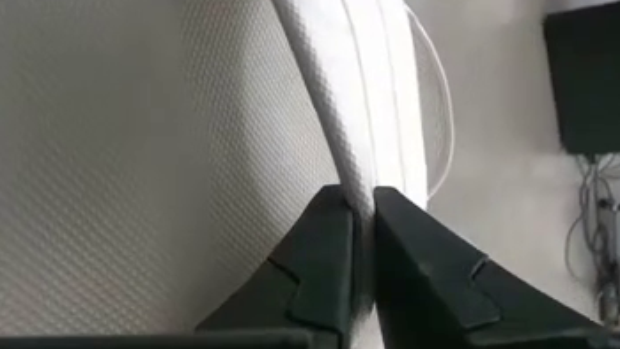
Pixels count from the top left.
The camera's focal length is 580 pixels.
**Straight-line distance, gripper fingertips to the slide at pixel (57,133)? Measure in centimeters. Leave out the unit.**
6.6

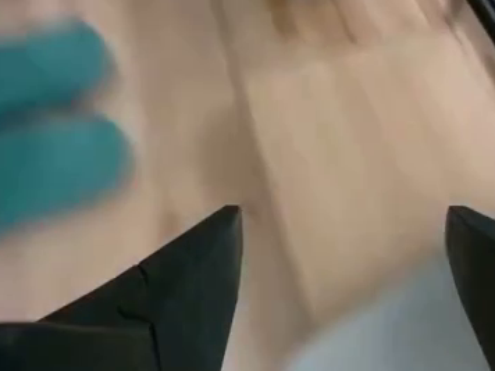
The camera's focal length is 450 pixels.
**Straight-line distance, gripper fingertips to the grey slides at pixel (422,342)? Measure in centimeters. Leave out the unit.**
19.0

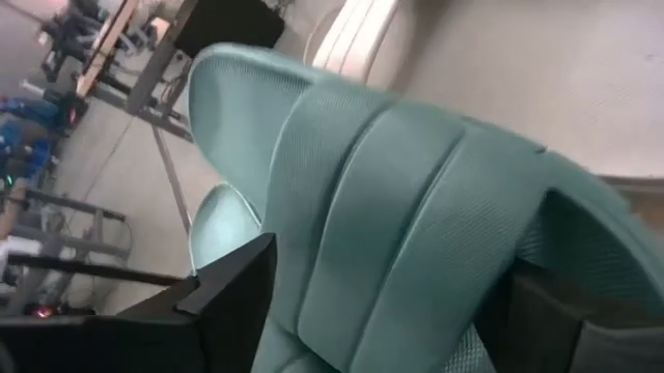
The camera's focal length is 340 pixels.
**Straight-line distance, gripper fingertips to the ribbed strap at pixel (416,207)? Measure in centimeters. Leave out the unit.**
2.7

